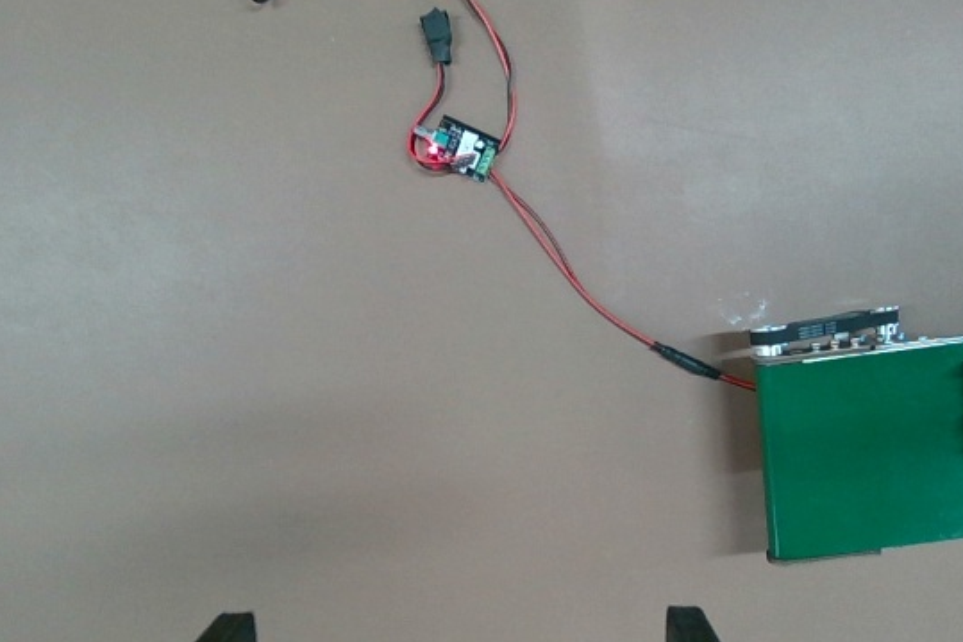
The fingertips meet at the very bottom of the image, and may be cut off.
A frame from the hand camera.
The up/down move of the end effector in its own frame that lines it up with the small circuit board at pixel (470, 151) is 192mm up.
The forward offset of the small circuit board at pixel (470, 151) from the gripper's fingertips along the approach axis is 384mm.
